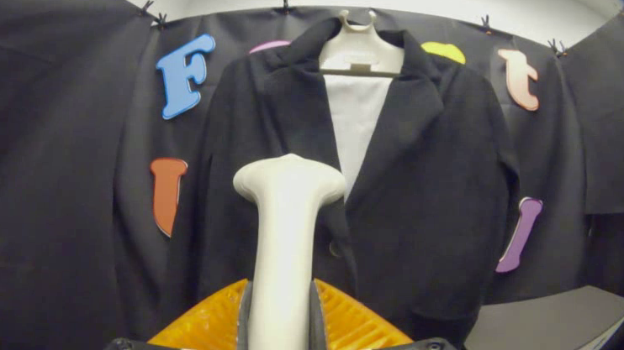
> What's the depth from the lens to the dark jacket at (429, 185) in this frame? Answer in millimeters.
It's about 285 mm away.
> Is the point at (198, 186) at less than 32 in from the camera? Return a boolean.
True
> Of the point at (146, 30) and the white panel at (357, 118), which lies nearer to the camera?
The white panel at (357, 118) is closer.
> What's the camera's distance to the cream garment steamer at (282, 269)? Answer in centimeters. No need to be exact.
Approximately 12 cm.
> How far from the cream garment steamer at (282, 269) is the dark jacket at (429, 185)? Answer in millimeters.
About 223 mm apart.
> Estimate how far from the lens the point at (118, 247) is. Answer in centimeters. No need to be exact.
Estimated at 74 cm.
